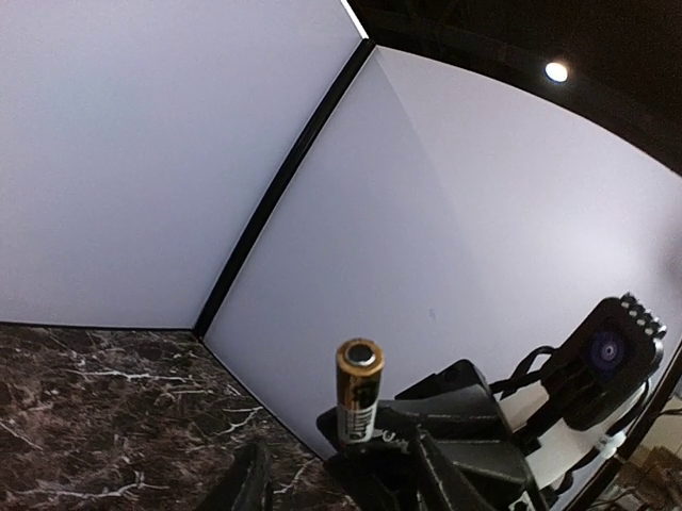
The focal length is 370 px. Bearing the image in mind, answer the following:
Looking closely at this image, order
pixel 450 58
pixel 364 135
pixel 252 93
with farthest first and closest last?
pixel 450 58 → pixel 364 135 → pixel 252 93

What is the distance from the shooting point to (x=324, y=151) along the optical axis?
0.929 metres

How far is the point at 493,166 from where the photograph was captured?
0.724 metres

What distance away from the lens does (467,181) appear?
2.453ft

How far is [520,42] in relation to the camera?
2.144 m

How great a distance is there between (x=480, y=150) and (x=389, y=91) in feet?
0.955

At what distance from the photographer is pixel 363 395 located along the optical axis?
77 millimetres

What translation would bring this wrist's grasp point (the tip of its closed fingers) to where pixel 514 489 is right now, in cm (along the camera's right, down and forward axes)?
(6.5, 3.2, 1.3)

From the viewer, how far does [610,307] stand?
4.66 inches

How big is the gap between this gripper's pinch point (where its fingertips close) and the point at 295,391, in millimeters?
820

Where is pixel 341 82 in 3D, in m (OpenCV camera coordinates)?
(0.025, -0.473, 0.916)

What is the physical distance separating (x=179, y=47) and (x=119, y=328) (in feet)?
2.009

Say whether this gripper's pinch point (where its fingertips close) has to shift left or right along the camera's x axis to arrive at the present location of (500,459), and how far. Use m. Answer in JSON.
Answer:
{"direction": "right", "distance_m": 0.060}

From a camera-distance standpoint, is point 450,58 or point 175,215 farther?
point 450,58

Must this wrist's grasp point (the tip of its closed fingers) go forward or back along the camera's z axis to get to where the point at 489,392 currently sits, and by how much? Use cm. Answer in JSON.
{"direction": "forward", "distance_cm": 5.7}

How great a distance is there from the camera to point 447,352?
714mm

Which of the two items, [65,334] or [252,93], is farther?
[252,93]

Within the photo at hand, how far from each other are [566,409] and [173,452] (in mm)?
587

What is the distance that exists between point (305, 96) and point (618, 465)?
3.645 feet

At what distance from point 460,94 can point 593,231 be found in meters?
0.437

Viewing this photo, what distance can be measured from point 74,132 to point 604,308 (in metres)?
0.695

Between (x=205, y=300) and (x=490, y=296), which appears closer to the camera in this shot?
(x=490, y=296)

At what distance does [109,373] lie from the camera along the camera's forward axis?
1.907 feet

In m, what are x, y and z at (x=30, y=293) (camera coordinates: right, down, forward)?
(-0.576, 0.069, 0.531)

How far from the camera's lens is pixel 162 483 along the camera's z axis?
0.433m

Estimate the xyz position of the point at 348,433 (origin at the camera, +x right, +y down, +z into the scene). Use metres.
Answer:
(0.004, 0.047, 0.090)

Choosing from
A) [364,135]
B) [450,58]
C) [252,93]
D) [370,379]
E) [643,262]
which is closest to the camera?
[370,379]
